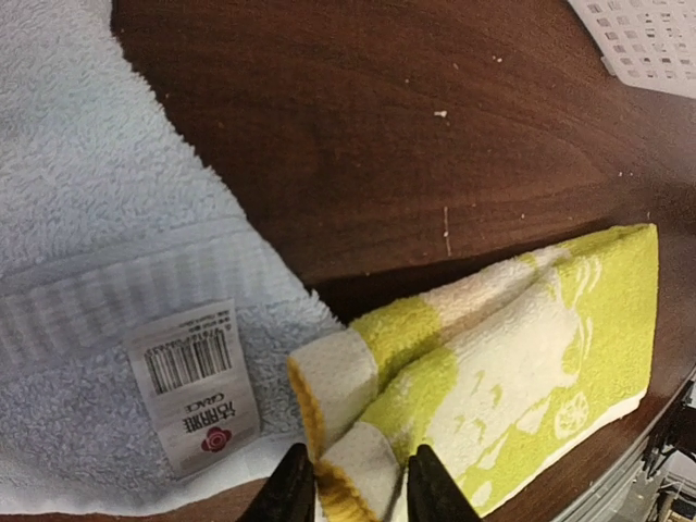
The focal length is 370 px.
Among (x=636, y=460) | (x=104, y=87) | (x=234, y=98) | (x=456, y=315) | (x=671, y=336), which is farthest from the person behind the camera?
(x=636, y=460)

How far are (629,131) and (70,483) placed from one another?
344 mm

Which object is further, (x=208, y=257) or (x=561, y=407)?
(x=561, y=407)

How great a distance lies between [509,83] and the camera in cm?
13.9

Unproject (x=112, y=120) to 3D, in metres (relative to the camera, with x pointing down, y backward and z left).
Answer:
(-0.033, -0.063, 0.053)

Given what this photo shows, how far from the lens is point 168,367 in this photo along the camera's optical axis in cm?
8.1

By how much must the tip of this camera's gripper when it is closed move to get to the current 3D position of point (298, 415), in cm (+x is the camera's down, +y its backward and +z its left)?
(-0.8, -1.5, 1.9)

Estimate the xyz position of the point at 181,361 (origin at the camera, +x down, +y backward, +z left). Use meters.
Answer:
(0.023, -0.083, 0.044)

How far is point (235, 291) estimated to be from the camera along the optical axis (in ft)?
0.294

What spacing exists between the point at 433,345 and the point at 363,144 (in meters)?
0.067

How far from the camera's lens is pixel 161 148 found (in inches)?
2.88

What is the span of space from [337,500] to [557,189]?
0.165 meters

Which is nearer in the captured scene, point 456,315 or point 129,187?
point 129,187

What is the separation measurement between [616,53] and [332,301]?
22.2 centimetres

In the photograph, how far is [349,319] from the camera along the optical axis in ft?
0.390

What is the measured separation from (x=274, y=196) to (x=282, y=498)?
7.9 centimetres

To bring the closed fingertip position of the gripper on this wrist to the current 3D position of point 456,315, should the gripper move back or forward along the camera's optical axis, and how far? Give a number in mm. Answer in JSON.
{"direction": "forward", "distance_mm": 23}

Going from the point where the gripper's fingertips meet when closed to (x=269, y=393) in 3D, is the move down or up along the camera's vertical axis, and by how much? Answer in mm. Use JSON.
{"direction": "up", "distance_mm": 17}

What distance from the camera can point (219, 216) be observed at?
84mm

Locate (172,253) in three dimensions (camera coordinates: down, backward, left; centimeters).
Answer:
(-0.4, -7.7, 4.2)

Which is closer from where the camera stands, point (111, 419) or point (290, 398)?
point (111, 419)

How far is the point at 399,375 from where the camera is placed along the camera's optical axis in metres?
0.099

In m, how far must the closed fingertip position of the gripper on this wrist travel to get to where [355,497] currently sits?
0.014

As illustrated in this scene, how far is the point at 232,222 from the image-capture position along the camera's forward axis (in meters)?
0.087

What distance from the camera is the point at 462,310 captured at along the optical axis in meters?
0.118

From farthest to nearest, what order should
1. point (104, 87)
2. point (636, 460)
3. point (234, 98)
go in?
point (636, 460) → point (234, 98) → point (104, 87)

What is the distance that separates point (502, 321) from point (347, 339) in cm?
5.9
